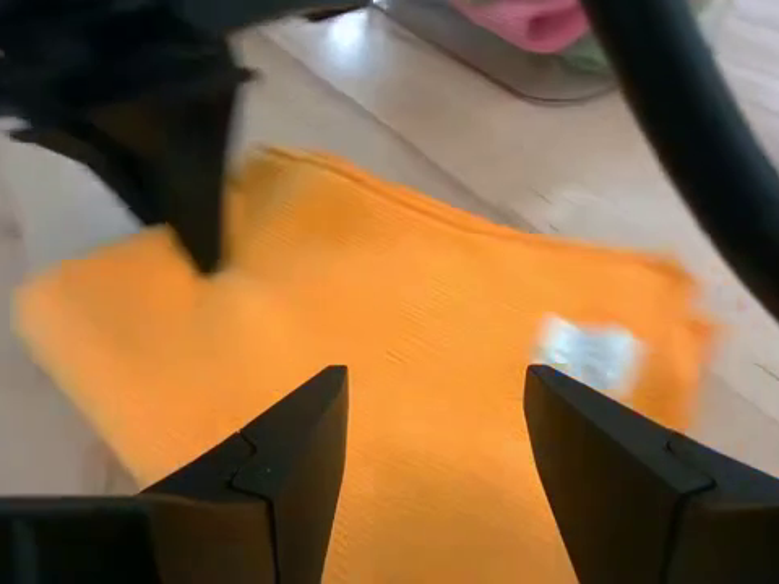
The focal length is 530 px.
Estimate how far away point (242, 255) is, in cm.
22.2
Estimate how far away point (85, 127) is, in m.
0.171
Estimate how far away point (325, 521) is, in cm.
8.3
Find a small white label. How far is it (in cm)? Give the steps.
Position in the image: (591, 351)
Opposite edges: (541, 328), (637, 372)
Apparent size = √((637 - 541)² + (372 - 328)²) = 106 px
Real size ≈ 3.4 cm
Distance from the camera = focal length × real size / apparent size = 530 × 3.4 / 106 = 17.0 cm
